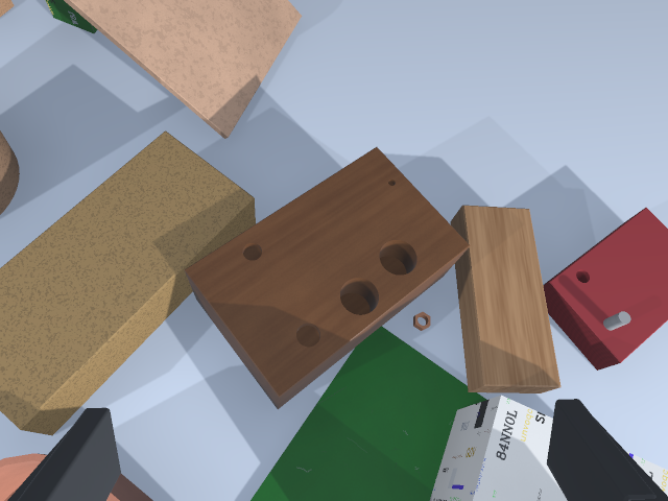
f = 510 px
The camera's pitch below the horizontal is 65 degrees.
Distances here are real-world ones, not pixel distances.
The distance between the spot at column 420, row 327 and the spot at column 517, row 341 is 5.6 cm.
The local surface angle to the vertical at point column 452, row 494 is 0 degrees.
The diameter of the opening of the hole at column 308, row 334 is 1.2 cm.
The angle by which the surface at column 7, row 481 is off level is 90 degrees.
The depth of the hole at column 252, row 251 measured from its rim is 0.4 cm.
